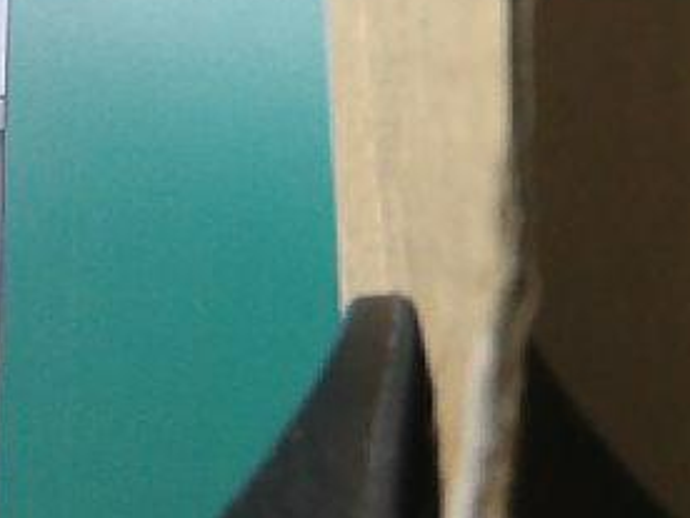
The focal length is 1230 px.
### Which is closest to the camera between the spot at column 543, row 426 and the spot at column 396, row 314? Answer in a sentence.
Between the spot at column 543, row 426 and the spot at column 396, row 314, the one closer to the camera is the spot at column 543, row 426.

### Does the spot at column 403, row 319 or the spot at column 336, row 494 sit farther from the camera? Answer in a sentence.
Seen from the camera, of the spot at column 403, row 319 and the spot at column 336, row 494 the further one is the spot at column 403, row 319.

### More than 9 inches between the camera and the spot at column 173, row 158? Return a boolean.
True

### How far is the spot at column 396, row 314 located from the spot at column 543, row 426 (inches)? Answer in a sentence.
The straight-line distance between the spot at column 396, row 314 and the spot at column 543, row 426 is 0.9 inches.

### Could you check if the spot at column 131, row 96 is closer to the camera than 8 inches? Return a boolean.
False

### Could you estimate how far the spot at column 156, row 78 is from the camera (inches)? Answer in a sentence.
The distance from the camera to the spot at column 156, row 78 is 18.5 inches.

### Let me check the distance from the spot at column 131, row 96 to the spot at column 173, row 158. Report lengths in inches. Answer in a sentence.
distance from the spot at column 131, row 96 to the spot at column 173, row 158 is roughly 1.4 inches

